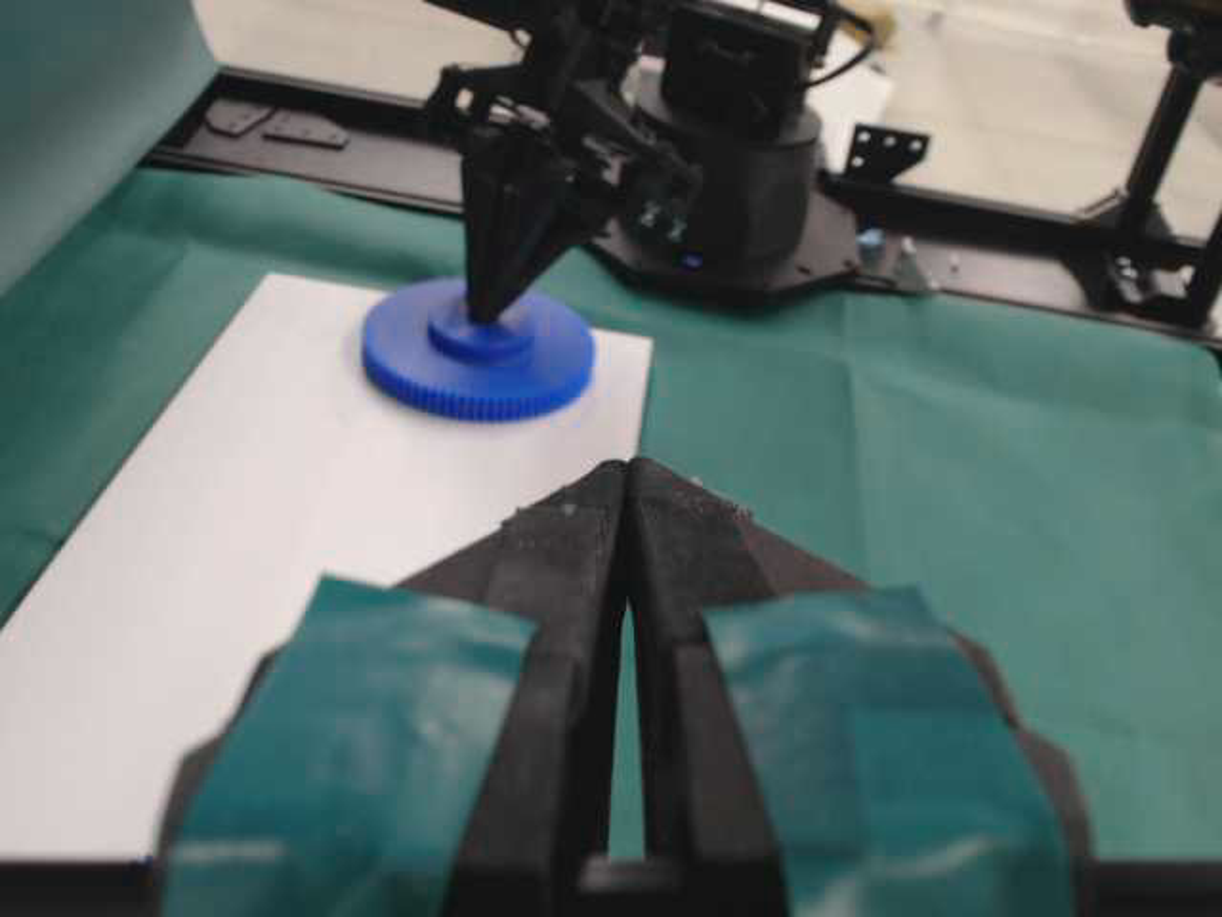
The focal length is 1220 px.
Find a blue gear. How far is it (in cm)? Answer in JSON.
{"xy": [516, 367], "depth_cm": 60.0}
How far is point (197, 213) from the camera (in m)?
0.714
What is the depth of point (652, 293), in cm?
71.4
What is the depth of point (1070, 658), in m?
0.513
